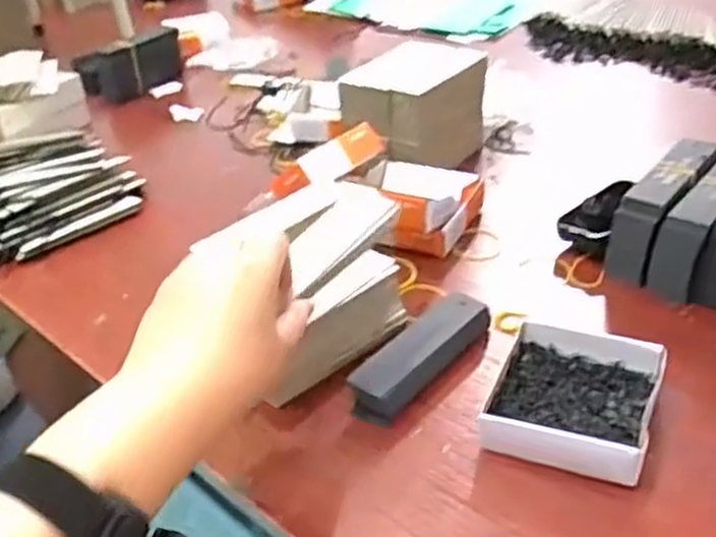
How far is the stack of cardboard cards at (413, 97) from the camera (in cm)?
81.0
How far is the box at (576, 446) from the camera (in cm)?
49.9
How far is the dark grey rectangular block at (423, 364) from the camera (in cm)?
54.6
